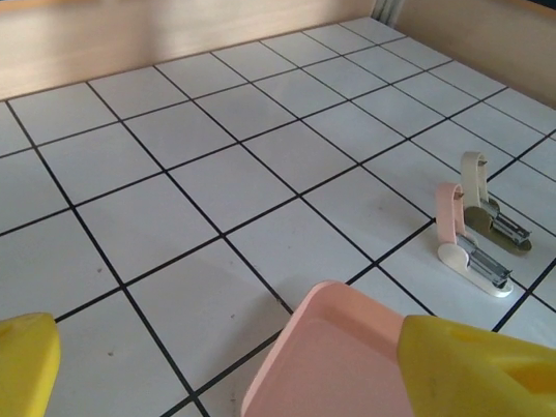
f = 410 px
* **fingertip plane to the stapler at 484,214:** 0.284 meters
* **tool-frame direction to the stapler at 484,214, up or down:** down
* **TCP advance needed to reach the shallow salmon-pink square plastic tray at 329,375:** 0.133 meters
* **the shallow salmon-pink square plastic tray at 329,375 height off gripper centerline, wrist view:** down 0.180 meters
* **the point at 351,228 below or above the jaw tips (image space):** above
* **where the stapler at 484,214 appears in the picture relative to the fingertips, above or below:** above
